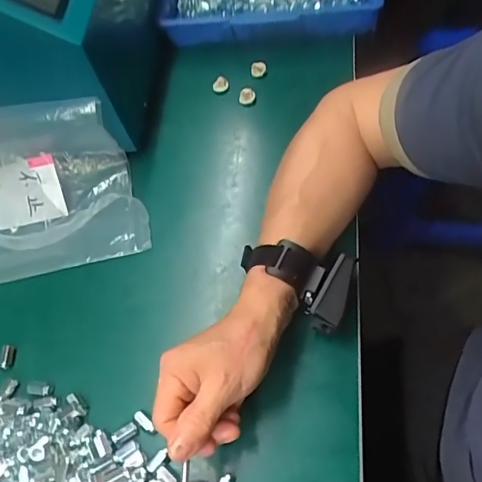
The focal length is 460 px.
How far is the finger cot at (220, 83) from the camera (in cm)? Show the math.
Opposite edges: (220, 75), (220, 93)
True size: about 2.3 cm
Apparent size = 93 - 75 = 18 px
Depth = focal length * true size / apparent size = 460 * 2.3 / 18 = 58.8 cm
